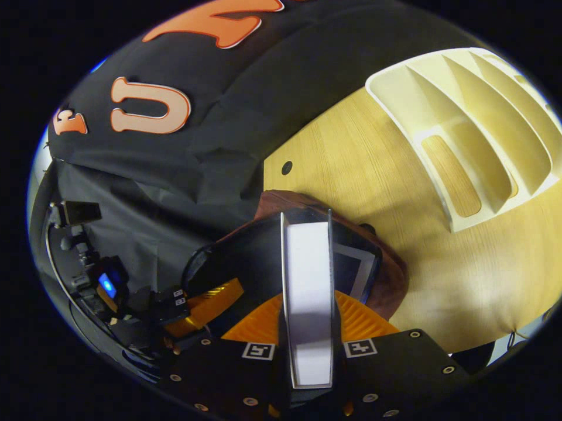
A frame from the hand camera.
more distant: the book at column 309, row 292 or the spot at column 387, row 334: The book at column 309, row 292
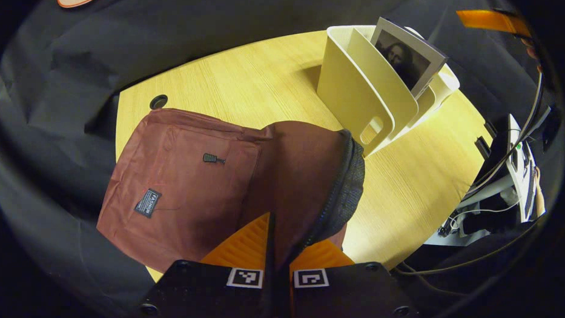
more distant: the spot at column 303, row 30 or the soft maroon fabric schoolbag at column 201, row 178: The spot at column 303, row 30
